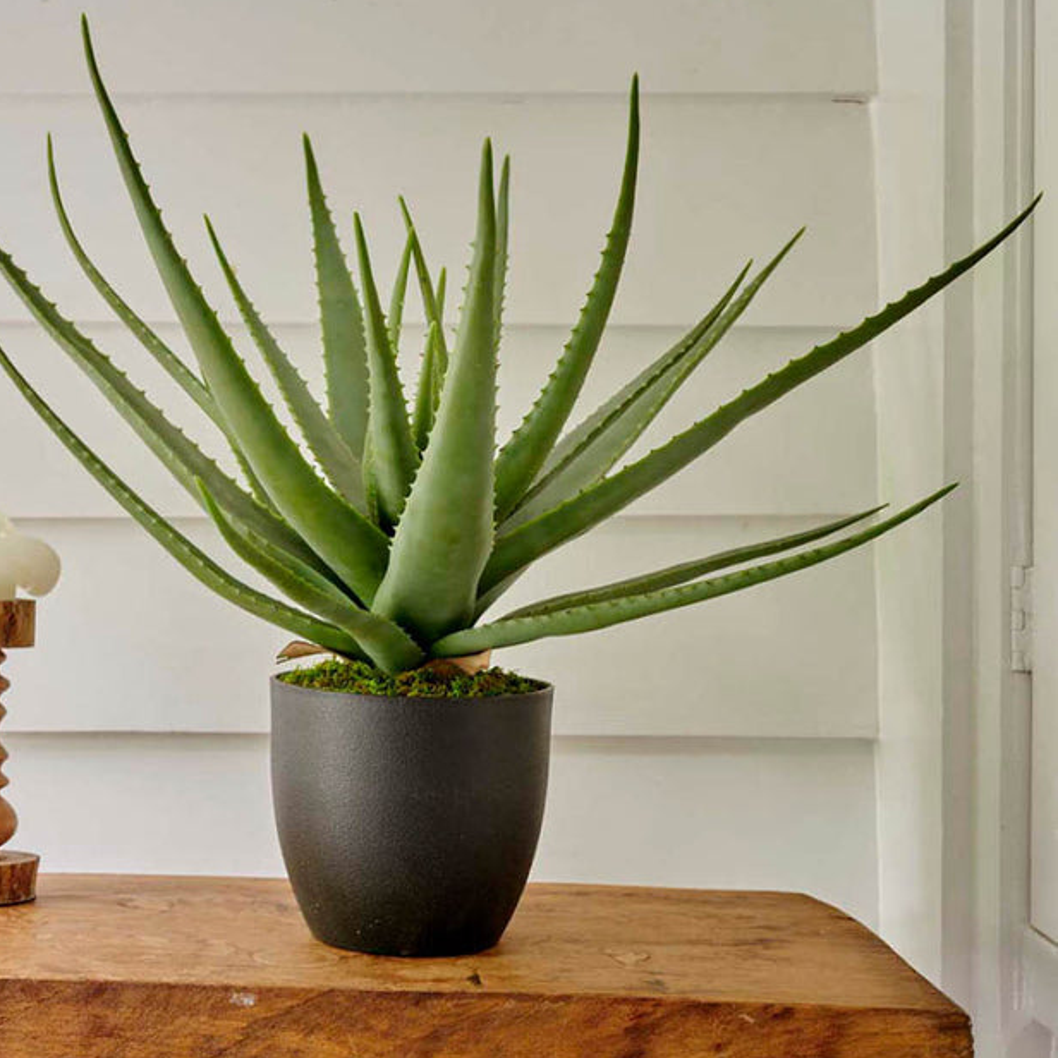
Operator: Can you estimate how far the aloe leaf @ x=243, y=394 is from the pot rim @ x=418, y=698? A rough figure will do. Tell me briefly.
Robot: About 0.2 m, straight-line.
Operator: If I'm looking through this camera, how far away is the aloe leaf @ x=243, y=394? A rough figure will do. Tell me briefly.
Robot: I'd estimate 1.3 m.
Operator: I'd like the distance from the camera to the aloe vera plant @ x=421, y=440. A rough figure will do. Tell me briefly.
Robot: About 1.4 m.
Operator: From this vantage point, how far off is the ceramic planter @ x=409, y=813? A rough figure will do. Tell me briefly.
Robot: Close to 1.4 m.
